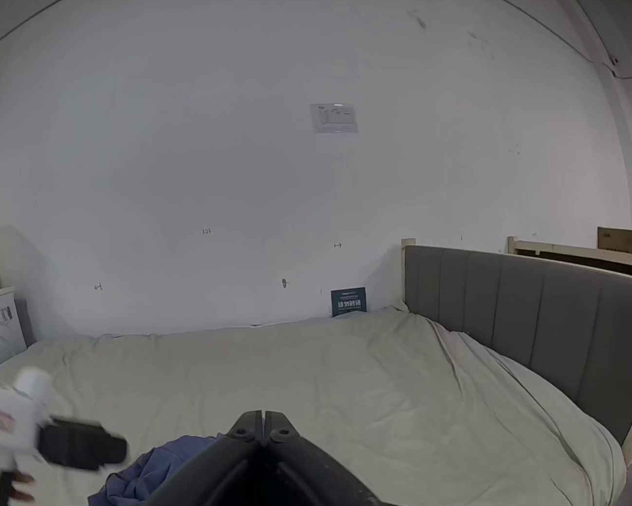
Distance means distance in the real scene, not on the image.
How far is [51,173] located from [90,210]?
1.300ft

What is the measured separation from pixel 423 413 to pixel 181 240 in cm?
117.8

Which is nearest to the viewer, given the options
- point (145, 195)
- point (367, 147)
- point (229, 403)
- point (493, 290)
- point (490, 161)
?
point (229, 403)

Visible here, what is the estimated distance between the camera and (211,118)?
118.9 cm

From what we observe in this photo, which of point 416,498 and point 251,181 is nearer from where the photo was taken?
point 416,498

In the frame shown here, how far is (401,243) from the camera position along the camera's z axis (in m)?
1.372

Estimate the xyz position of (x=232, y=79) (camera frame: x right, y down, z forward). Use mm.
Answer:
(-376, -894, 1195)

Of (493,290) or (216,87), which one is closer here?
(493,290)

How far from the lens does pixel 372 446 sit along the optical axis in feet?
1.371

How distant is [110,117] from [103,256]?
2.457ft

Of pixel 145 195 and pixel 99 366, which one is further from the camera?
pixel 145 195

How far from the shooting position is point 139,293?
1.153m

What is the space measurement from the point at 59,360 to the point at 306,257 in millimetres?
1204

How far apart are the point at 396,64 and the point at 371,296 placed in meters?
1.318

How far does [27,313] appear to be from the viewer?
0.995 m

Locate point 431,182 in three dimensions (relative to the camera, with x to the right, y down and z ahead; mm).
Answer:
(629, -391, 1412)

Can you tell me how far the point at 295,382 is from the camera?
2.191 feet

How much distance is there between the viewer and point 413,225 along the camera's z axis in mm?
1398

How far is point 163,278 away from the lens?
1177 mm

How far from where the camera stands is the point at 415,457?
379 mm

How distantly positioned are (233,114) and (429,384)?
52.64 inches

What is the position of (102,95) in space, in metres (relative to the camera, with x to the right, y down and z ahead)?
(-1.090, -0.930, 1.056)

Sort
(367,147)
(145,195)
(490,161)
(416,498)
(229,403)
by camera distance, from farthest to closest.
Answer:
(490,161) → (367,147) → (145,195) → (229,403) → (416,498)
